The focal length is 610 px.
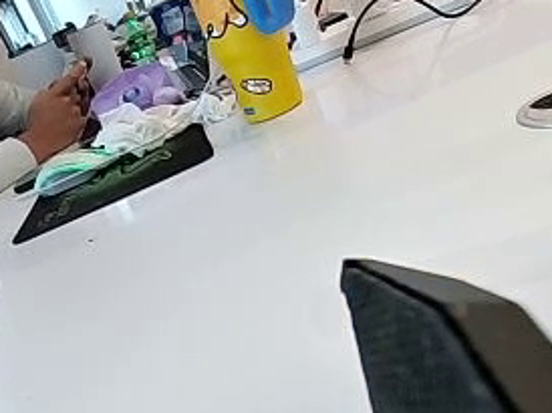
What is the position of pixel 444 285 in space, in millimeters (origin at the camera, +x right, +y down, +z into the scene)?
(21, 10, 83)

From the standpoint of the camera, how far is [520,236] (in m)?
0.304

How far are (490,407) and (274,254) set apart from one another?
1.036 ft

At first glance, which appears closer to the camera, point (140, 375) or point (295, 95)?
point (140, 375)

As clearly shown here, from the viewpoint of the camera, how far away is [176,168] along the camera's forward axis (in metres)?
0.643

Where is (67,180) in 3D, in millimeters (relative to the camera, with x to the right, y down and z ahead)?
(-267, -34, 752)

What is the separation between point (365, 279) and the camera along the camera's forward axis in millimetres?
93

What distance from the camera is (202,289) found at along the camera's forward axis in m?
0.370

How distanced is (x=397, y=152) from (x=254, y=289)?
0.167m

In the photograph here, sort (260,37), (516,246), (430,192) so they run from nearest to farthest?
1. (516,246)
2. (430,192)
3. (260,37)

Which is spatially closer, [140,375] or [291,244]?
[140,375]

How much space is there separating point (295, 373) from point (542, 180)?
17.1cm

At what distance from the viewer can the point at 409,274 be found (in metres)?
0.089

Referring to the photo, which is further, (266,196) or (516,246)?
(266,196)

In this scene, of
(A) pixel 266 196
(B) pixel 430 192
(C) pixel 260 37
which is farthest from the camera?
(C) pixel 260 37

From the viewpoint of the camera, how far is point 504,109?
45.3 centimetres

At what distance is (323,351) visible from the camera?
0.274 metres

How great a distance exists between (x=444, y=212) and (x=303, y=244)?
0.079 metres

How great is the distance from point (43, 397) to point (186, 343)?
0.283 feet

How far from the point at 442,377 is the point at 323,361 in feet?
0.662

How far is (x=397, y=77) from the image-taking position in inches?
24.98

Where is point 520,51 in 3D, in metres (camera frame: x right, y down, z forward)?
(0.194, -0.125, 0.554)

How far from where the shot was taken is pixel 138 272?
0.429 meters
